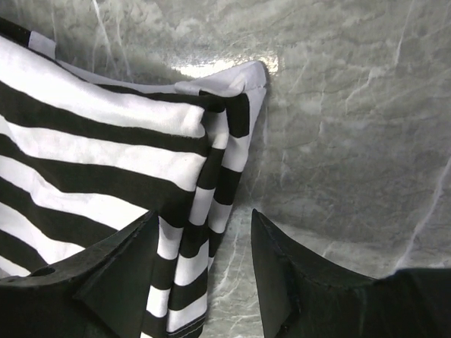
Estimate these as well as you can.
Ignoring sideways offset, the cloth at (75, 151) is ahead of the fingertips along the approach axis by 2.4 cm.
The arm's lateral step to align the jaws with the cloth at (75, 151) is 6.4 cm to the left.
